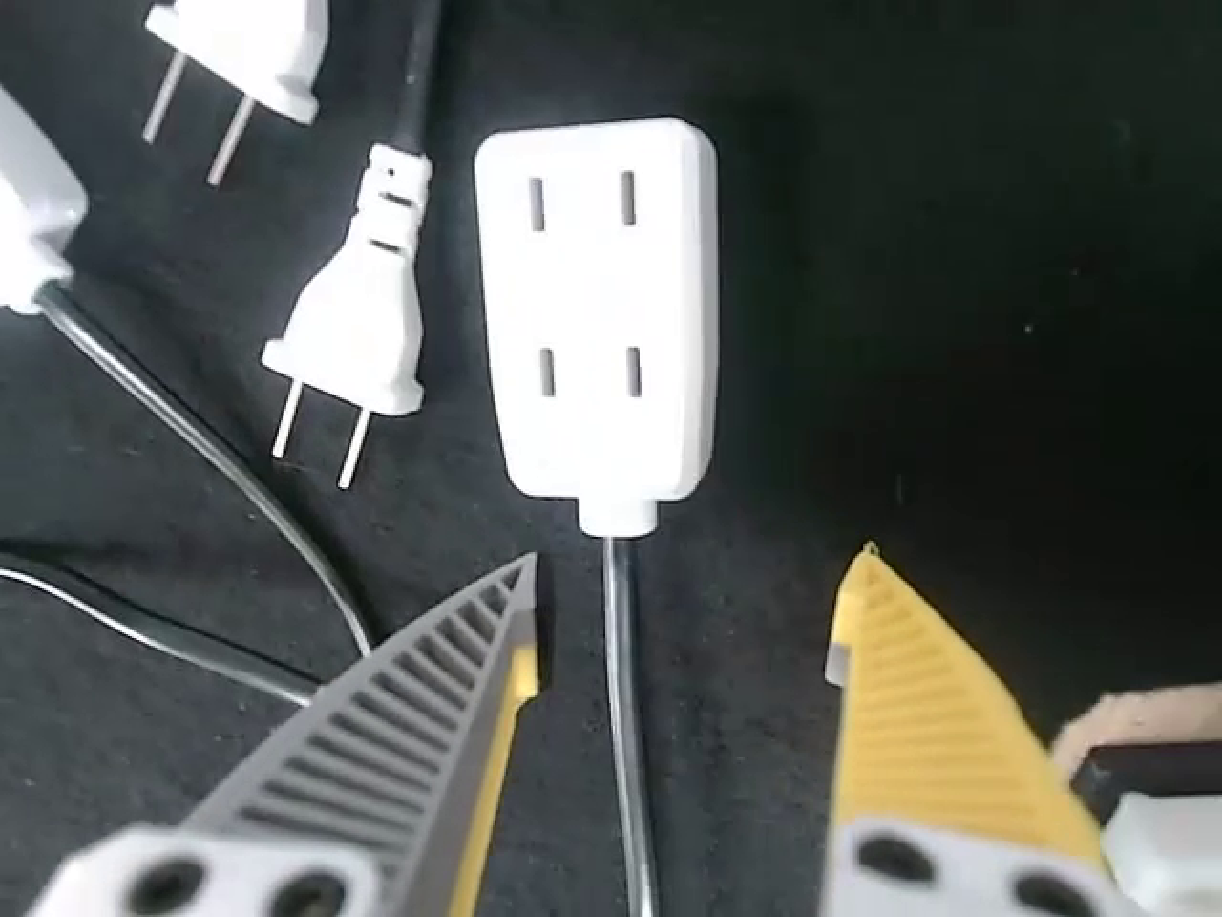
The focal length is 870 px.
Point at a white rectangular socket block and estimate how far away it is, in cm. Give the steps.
Location: (596, 211)
Endpoints: (594, 124), (605, 535)
Span in pixels = √((605 - 594)² + (535 - 124)²) = 411 px
True span ≈ 6.0 cm
Distance from the camera = focal length · true span / span in pixels = 870 · 6.0 / 411 = 12.7 cm
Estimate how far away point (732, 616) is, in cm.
14.4
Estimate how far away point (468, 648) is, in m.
0.110
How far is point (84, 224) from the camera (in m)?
0.161
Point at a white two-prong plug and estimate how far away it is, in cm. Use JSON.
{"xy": [354, 335], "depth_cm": 14.4}
